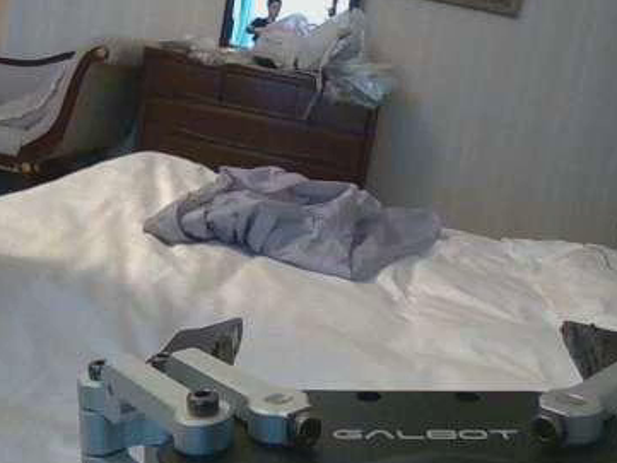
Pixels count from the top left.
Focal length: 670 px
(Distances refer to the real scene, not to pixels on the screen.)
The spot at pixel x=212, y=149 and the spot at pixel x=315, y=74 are 0.62 m apart.
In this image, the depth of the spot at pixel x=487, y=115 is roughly 3.53 m.
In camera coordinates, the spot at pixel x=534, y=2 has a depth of 3.36 m.
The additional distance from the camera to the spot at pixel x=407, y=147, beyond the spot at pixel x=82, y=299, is 2.78 m.
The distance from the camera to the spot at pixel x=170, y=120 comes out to 3.29 m.
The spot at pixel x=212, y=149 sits 3.28 m from the camera.
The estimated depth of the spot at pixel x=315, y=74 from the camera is 3.21 m.
